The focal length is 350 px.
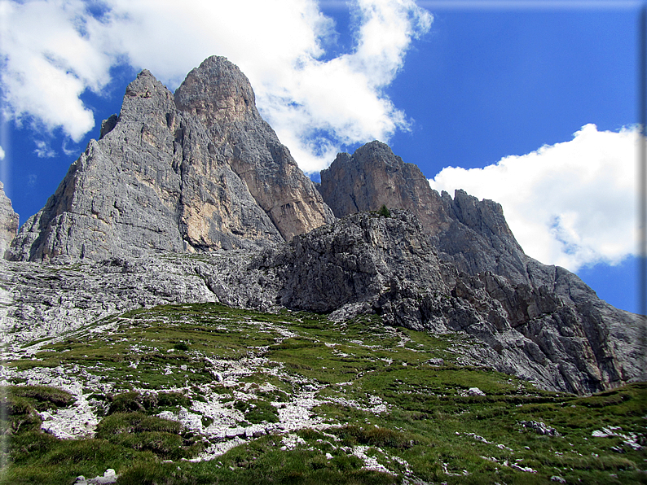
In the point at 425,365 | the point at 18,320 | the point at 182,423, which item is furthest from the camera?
the point at 18,320

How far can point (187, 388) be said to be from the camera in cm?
2742

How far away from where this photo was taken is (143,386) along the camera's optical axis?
86.0ft

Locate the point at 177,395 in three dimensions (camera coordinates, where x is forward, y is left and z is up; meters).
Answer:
(24.14, 10.11, -10.56)

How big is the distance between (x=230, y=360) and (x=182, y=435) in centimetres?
2713

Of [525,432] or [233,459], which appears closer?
[233,459]

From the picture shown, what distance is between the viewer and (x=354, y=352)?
209 ft

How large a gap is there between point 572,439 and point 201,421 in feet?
77.2

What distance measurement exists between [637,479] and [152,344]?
49.3 m

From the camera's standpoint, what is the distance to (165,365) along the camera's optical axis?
3459 cm

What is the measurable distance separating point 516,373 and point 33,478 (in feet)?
235

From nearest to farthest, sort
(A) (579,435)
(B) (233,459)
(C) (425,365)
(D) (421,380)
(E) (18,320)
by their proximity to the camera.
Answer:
(B) (233,459) → (A) (579,435) → (D) (421,380) → (C) (425,365) → (E) (18,320)

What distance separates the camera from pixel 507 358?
75438 mm

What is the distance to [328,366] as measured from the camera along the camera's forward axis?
49.7m

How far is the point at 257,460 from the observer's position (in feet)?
52.3

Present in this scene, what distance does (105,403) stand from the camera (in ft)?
70.2

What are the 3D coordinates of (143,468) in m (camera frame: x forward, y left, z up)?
(13.67, 7.07, -8.85)

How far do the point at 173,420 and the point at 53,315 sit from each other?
74928 millimetres

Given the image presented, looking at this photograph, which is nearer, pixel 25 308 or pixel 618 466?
pixel 618 466

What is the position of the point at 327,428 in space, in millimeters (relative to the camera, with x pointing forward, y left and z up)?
(21703, -279, -11572)

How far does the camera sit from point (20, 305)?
77.4m

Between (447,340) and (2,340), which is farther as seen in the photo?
(447,340)

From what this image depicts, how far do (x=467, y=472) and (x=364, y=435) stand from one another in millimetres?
5712
